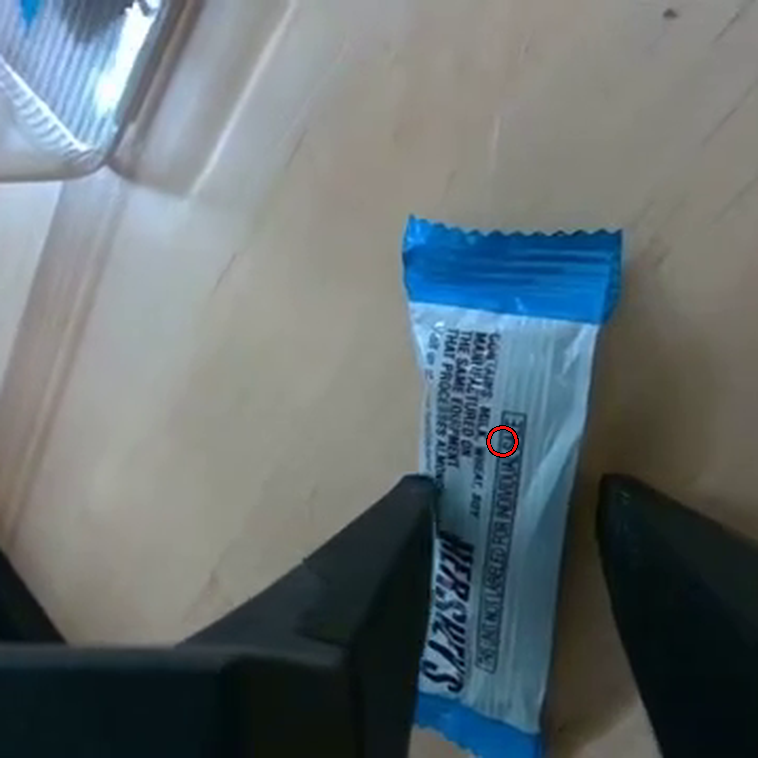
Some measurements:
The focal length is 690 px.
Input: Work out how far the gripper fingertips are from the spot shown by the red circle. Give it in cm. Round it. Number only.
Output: 2
